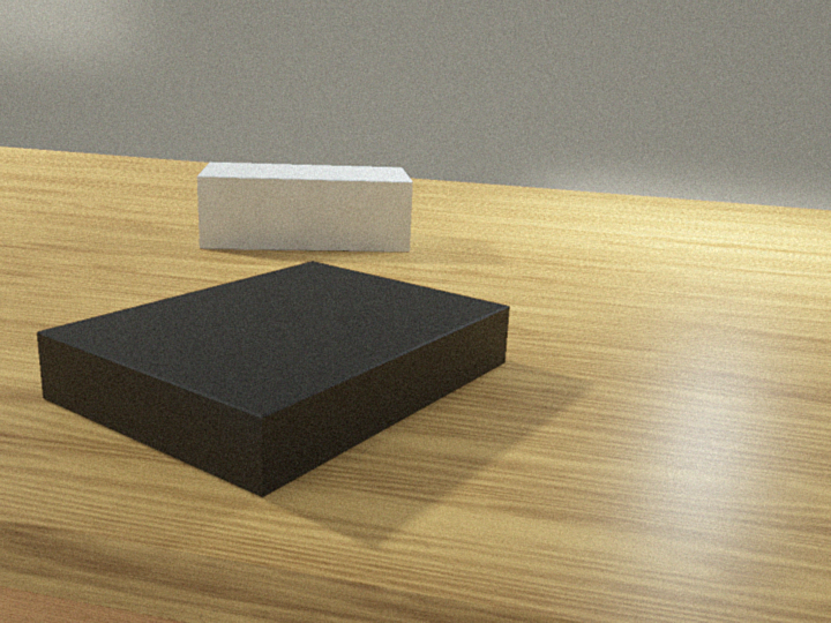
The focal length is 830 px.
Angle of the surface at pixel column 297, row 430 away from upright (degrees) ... 0 deg
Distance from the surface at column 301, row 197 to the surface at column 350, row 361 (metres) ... 0.37 m
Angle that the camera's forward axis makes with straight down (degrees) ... 73 deg
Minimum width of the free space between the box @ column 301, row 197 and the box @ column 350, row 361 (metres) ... 0.18 m
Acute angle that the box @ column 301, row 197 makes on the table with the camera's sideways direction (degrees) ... 7 deg
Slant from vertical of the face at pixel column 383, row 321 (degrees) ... 90 deg
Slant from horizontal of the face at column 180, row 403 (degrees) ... 90 deg
